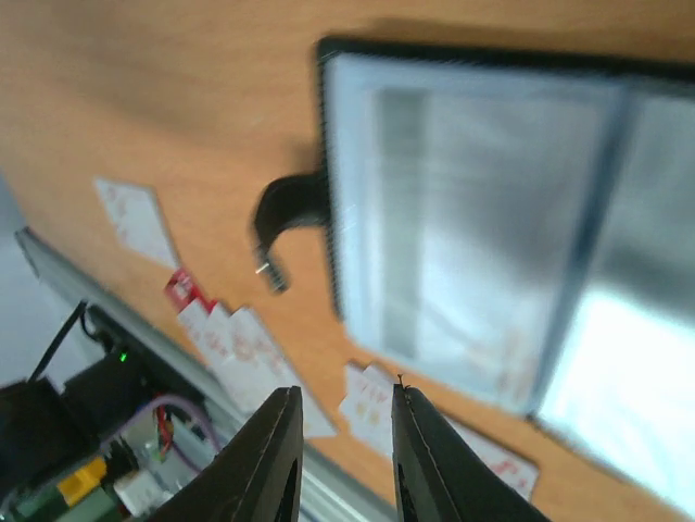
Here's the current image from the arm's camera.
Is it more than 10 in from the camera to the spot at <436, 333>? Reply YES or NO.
NO
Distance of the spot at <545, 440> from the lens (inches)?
5.5 in
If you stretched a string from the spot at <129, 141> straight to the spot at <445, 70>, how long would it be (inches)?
7.8 in
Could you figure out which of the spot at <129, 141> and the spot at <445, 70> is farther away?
the spot at <129, 141>
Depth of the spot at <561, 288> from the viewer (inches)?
3.9 in
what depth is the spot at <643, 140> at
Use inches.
3.0 in
